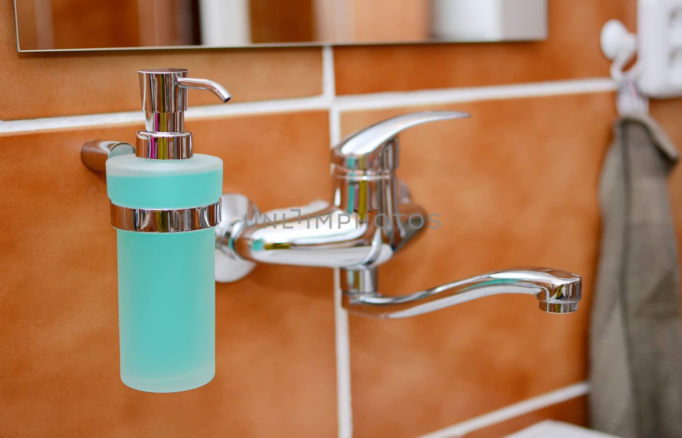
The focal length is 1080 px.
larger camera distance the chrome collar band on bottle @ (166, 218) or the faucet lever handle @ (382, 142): The faucet lever handle.
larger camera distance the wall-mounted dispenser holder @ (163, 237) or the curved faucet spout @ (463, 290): The curved faucet spout.
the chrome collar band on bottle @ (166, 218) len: 6.3 centimeters.
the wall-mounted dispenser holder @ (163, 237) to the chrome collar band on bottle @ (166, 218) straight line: 1.5 centimeters.
